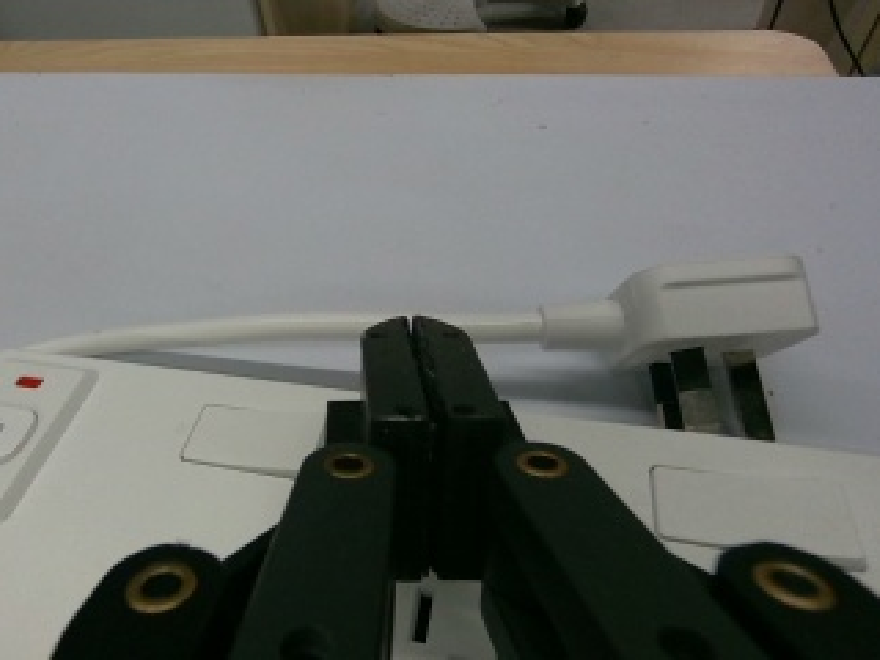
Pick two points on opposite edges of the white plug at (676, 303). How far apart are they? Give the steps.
True size ~ 1.7 cm
Edge pixels: (673, 264), (680, 346)
Apparent size = sqrt((680 - 673)**2 + (346 - 264)**2) = 82 px
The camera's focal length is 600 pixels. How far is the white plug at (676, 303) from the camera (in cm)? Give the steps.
Depth = focal length * true size / apparent size = 600 * 1.7 / 82 = 12.4 cm
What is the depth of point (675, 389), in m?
0.131
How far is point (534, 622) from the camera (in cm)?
6.3
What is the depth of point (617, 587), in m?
0.052
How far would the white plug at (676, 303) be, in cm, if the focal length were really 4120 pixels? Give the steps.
Depth = focal length * true size / apparent size = 4120 * 1.7 / 82 = 85.4 cm
